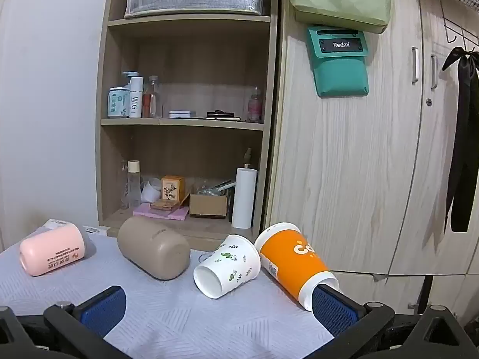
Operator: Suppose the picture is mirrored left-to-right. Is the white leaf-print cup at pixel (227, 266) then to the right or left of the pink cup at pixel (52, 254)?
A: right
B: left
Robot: B
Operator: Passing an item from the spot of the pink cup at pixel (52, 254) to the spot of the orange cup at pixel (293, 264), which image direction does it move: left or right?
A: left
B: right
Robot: B
